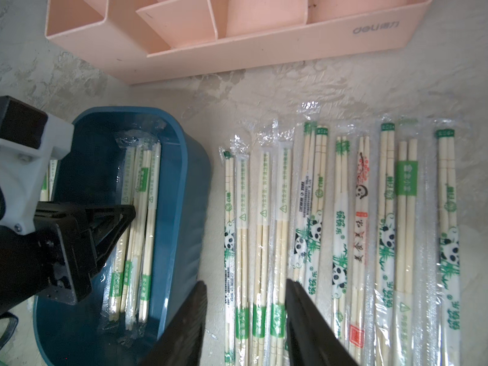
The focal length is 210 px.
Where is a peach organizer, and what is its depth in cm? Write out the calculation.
Location: (145, 41)
Endpoints: (53, 42), (407, 42)
Apparent span = 407 − 53 = 354 px
Physical span ≈ 32.9 cm
Distance from the camera = focal length × physical span ÷ apparent span = 210 × 32.9 ÷ 354 = 19.5 cm
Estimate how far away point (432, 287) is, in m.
0.161
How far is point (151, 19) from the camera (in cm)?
20.6
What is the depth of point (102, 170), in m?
0.261
